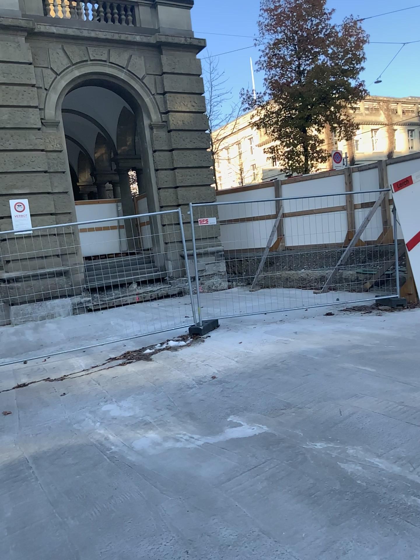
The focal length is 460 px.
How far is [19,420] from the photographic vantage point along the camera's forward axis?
4340 millimetres

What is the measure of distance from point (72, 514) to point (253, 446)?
1249 millimetres

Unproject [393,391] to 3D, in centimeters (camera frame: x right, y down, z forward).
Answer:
(152, 97, 382)

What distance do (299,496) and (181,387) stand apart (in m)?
2.24

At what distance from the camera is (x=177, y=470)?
3066 millimetres

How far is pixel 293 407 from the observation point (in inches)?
150

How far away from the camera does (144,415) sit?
13.4 ft

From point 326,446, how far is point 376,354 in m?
1.91

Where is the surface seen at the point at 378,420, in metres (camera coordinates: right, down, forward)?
(1.22, 1.06, 3.35)

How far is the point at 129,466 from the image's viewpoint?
10.6ft

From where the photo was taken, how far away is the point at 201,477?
116 inches

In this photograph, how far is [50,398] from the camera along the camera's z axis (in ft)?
15.8

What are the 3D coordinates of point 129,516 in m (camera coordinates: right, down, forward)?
(-0.45, 1.36, 2.61)

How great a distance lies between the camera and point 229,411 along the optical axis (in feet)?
12.9

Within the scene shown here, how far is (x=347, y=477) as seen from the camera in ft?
8.87
